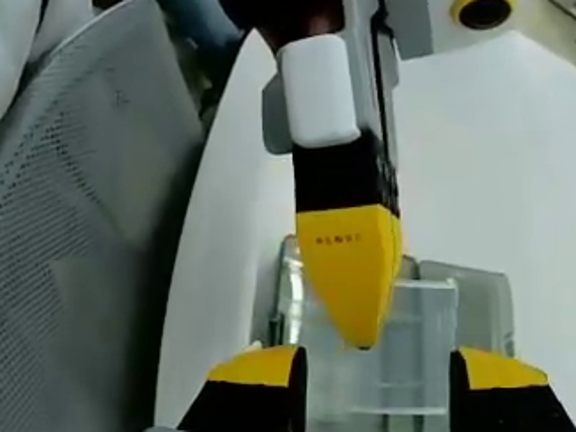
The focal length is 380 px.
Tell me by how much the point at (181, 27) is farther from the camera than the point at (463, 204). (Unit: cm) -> 48.5 centimetres
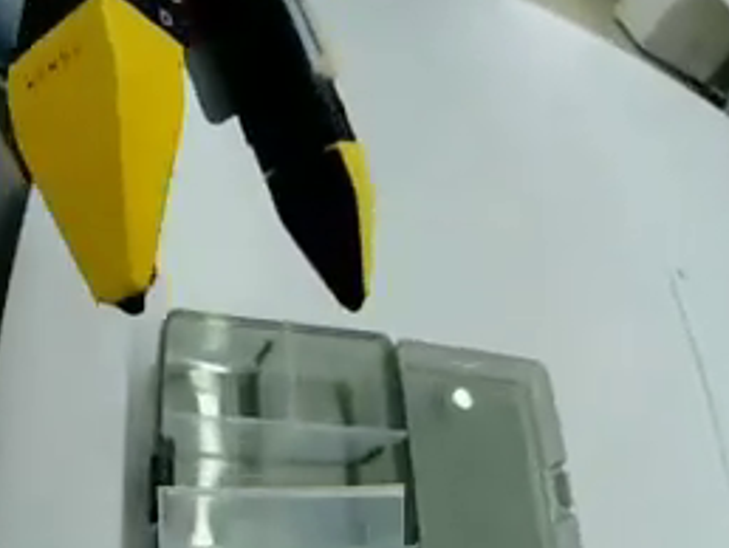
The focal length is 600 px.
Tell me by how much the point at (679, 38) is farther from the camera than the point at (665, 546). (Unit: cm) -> 297.6 centimetres
